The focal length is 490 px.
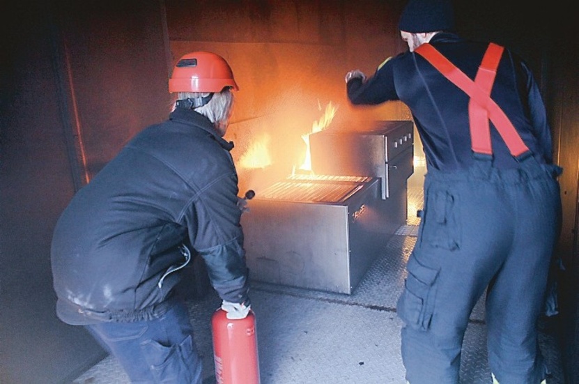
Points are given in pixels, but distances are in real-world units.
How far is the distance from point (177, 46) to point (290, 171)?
66.2 inches

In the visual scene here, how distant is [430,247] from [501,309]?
41 cm

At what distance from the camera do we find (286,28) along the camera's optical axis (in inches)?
167

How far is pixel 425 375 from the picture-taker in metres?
2.00

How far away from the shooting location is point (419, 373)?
2023 millimetres

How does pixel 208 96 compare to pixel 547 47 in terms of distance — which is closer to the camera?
pixel 208 96

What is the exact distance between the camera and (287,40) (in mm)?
4258

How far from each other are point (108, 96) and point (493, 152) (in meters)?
2.00

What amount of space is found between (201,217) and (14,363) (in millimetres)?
1285

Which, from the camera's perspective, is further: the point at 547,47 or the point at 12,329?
the point at 547,47

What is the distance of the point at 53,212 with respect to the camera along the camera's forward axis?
8.07 ft

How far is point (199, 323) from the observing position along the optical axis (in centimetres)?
314

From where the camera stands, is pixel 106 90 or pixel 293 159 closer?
pixel 106 90

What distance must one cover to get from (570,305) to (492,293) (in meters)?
0.56

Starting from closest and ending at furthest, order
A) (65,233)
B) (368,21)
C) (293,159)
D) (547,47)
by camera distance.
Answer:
(65,233) → (547,47) → (293,159) → (368,21)

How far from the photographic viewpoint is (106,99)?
2691 millimetres

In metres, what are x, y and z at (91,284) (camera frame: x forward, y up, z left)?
(1.76, -0.33, 0.71)

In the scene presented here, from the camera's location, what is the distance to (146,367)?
6.25 feet

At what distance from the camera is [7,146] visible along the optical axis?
7.29 ft

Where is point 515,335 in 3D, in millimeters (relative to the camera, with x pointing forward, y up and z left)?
(1980, -579, -914)

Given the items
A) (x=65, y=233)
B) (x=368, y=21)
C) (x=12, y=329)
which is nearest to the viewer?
(x=65, y=233)

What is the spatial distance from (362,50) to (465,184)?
13.5 feet

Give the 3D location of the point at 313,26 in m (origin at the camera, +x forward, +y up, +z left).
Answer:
(4.65, 1.57, -0.23)
